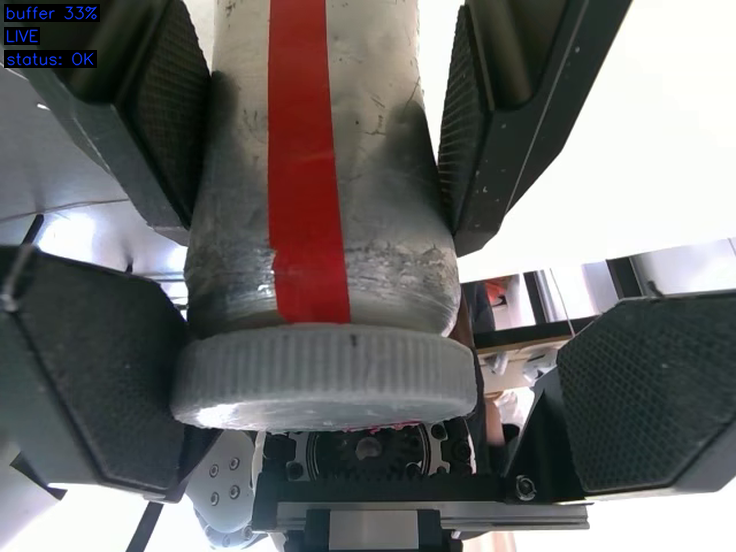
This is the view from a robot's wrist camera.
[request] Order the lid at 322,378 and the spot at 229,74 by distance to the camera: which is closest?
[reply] lid at 322,378
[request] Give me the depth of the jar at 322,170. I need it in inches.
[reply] 2.6
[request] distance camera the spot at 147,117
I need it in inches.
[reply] 2.4
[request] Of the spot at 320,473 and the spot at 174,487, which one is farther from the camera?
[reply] spot at 320,473
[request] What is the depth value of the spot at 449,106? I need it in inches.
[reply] 3.2
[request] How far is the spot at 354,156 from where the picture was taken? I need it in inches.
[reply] 2.7
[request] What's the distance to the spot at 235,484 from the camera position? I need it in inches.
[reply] 8.0
